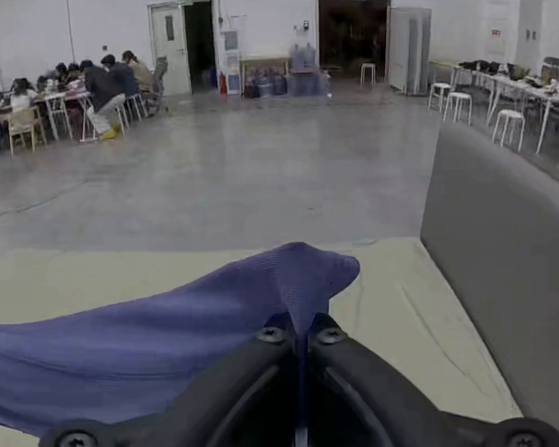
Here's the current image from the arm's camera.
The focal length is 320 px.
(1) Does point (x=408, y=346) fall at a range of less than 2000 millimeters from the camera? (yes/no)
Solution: yes
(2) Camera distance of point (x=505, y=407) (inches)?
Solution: 23.6 inches
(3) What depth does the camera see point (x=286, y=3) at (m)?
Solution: 5.263 meters
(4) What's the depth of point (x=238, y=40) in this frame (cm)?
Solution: 561.4 centimeters
